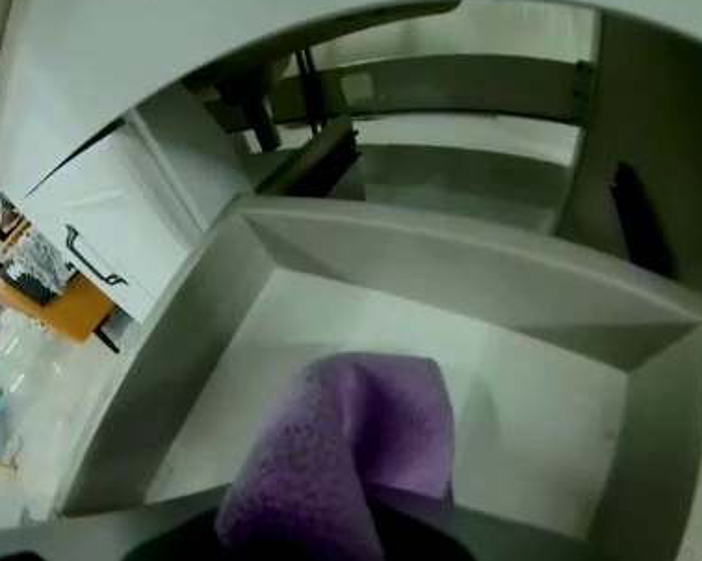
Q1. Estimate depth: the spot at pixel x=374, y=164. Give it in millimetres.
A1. 570 mm.

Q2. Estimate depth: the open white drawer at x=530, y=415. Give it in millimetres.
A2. 111 mm.

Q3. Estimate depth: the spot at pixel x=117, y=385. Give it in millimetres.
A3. 108 mm.

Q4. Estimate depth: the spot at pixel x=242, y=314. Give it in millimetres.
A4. 182 mm.

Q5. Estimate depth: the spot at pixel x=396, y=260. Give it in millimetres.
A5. 138 mm.

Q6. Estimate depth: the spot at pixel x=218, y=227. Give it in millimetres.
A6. 156 mm.

